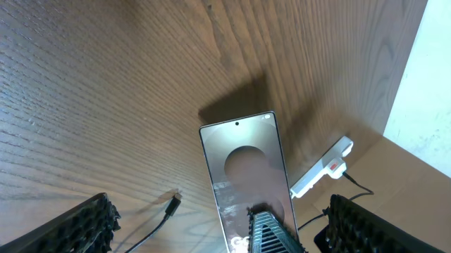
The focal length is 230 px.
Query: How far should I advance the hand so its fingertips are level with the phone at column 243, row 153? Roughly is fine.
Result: 118 mm
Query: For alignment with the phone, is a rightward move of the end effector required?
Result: yes
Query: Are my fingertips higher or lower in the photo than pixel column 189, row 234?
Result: higher
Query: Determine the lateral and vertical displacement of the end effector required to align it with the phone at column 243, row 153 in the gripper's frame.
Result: right 16 mm, then down 49 mm
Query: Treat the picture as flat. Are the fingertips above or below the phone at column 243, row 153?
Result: below
